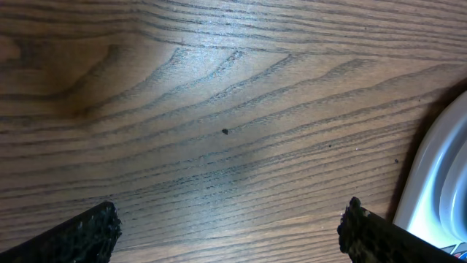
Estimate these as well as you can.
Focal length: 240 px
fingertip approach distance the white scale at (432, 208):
80 mm
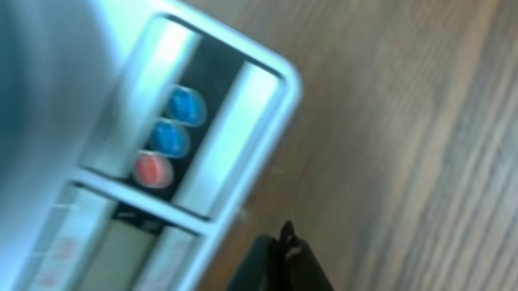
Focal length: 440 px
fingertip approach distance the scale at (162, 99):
82 mm
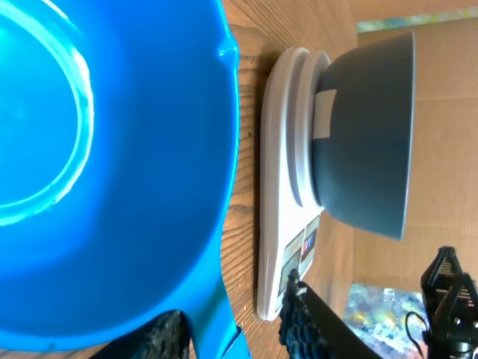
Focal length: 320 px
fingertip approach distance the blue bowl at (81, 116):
33 mm
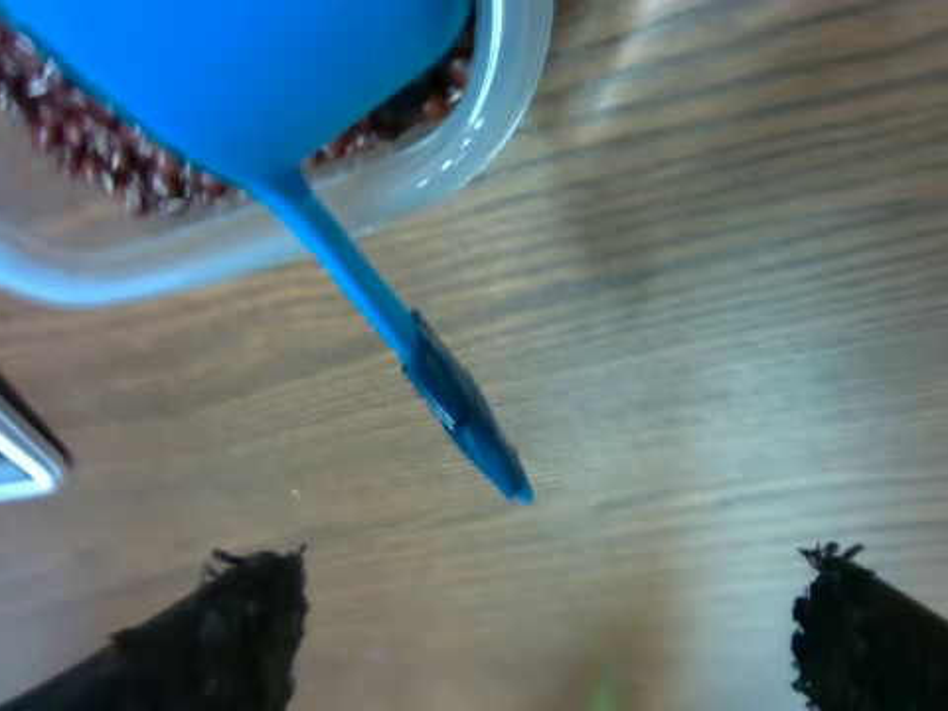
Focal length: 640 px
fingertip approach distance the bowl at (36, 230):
82 mm
